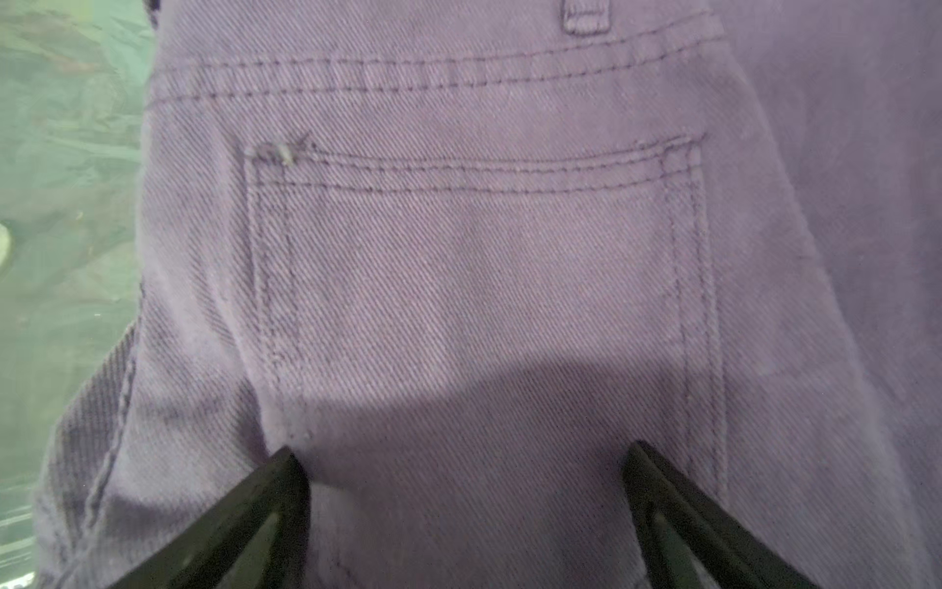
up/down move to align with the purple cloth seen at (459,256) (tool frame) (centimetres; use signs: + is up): 5
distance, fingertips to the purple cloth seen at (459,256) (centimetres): 6
